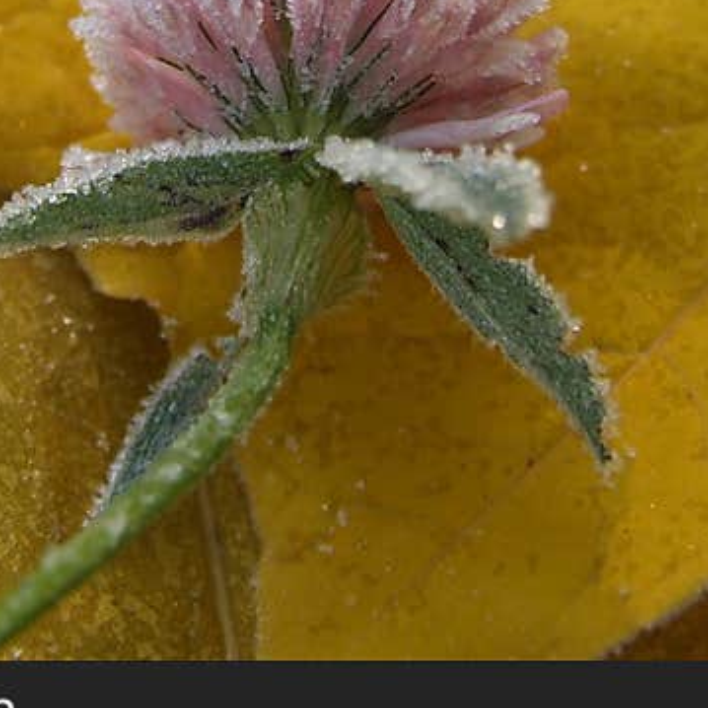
<question>how far away is the spot at 683,292 from the camera in this shot
A rough figure will do. Spell it out.</question>
<answer>Fifteen centimetres.</answer>
<question>Work out how far the green stem seen at 269,328 is from the camera's viewpoint. A rough figure will do. Spell it out.</question>
<answer>Fourteen centimetres.</answer>
<question>Distance of the frosted green leaf seen at 135,196 relative to the dark green leaf seen at 509,314? A rough figure will do. Spell it out.</question>
<answer>Two centimetres.</answer>
<question>The dark green leaf seen at 509,314 is how far from the camera? A rough figure will do. Spell it out.</question>
<answer>Fourteen centimetres.</answer>
<question>What's the depth of the frosted clover blossom in this frame? A rough figure will do. Spell it out.</question>
<answer>Fourteen centimetres.</answer>
